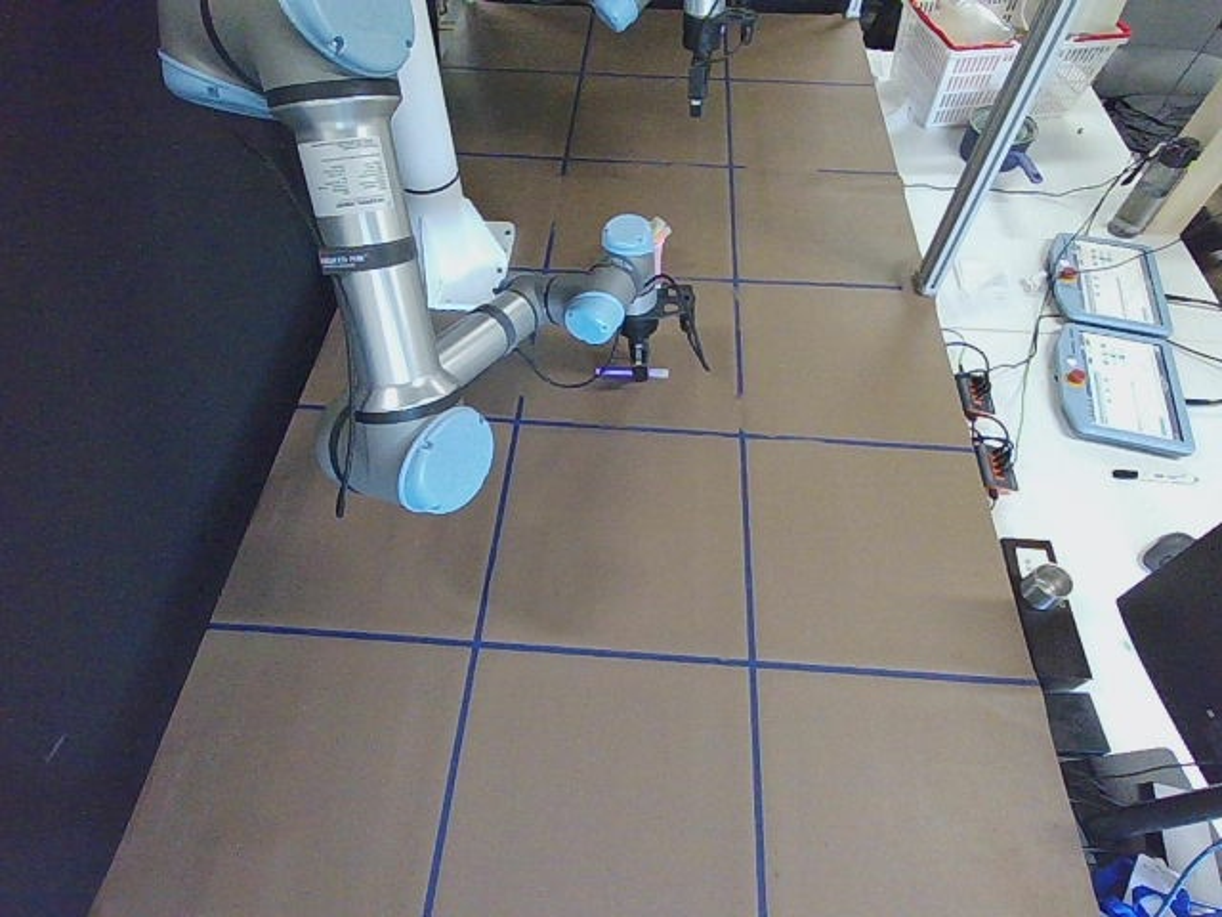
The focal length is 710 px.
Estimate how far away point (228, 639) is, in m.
1.02
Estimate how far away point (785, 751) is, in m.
0.94
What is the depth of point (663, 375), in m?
1.31
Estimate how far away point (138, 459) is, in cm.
98.6
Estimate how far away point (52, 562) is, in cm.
84.4
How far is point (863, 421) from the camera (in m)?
1.26
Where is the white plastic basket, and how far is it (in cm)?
(1087, 41), 180.7 cm
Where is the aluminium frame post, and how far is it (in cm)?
(991, 62), 179.5 cm
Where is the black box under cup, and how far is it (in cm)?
(1054, 639), 106.6 cm
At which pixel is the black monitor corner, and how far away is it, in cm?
(1175, 612), 90.3 cm
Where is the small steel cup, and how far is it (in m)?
(1045, 585), 1.085 m
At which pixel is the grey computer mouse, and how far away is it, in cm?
(1167, 547), 118.4 cm
